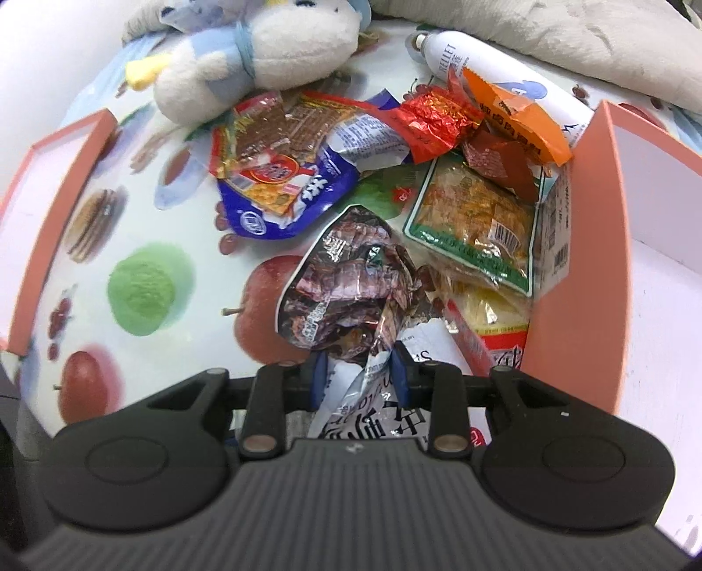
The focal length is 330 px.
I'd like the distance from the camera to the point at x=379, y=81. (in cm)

Around 30.7 cm.

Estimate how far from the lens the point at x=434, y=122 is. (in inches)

Around 8.8 in.

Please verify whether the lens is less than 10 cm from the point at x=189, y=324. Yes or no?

No.

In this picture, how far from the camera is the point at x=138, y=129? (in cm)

Around 33.6 cm.

